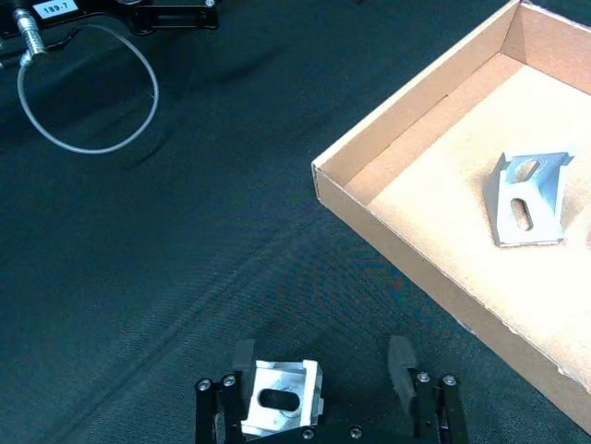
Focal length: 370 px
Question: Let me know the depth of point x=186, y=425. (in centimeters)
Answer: Close to 19.2 cm.

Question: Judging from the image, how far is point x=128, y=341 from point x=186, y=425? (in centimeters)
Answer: Close to 6.1 cm.

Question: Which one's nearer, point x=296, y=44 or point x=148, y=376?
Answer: Point x=148, y=376 is nearer.

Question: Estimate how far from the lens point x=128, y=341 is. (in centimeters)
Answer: 21.7 cm or so.

